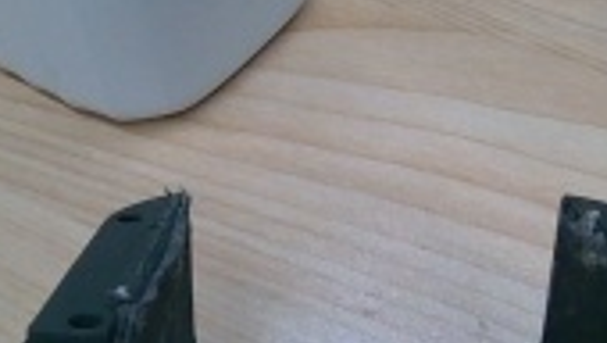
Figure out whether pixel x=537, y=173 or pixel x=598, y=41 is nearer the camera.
pixel x=537, y=173
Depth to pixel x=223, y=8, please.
about 6.2 inches
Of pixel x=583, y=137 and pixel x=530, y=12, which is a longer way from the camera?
pixel x=530, y=12
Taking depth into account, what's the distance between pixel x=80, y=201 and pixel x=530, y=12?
about 4.5 inches
